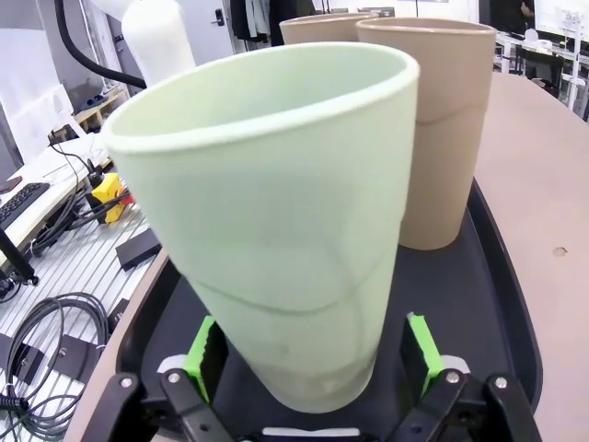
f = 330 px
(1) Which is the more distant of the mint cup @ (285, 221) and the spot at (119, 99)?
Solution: the spot at (119, 99)
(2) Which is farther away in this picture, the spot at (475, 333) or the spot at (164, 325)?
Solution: the spot at (164, 325)
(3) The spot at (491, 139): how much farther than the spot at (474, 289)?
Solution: approx. 6.4 inches
